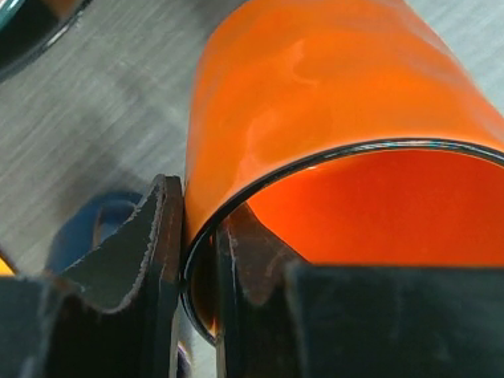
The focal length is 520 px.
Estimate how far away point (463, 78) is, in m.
0.117
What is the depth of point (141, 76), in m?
0.219
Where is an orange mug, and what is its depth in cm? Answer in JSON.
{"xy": [337, 118], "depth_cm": 9.9}
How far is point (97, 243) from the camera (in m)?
0.202
